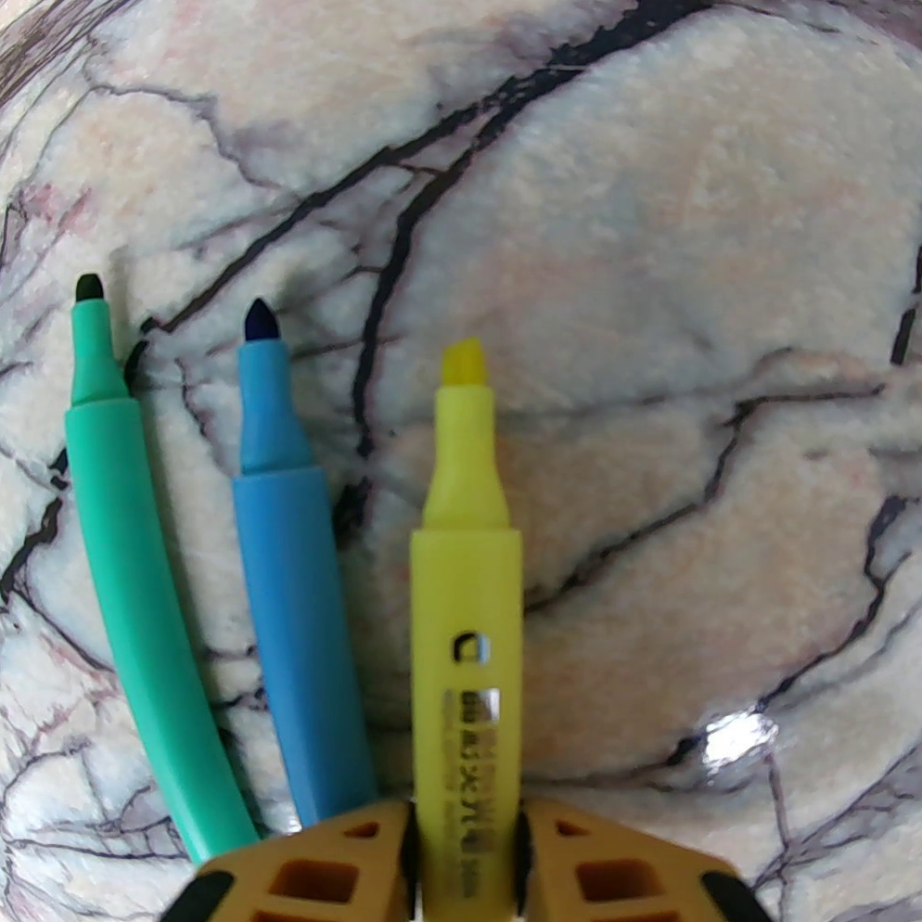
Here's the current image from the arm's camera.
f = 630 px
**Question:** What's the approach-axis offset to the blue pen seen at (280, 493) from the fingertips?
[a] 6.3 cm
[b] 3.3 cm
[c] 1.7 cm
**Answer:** c

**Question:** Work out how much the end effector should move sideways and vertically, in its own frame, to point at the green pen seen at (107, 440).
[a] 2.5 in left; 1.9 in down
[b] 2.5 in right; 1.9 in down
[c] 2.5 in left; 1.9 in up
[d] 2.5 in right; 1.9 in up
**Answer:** c

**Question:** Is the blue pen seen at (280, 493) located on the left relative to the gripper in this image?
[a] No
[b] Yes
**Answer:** b

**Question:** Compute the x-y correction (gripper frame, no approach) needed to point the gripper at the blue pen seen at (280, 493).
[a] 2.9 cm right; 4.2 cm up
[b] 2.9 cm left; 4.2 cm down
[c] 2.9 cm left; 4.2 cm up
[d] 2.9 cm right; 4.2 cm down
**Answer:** c

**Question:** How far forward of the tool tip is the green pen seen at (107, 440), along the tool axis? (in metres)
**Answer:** 0.025 m

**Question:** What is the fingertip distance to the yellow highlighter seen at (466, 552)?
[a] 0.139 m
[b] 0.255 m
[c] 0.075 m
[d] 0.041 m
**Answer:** d

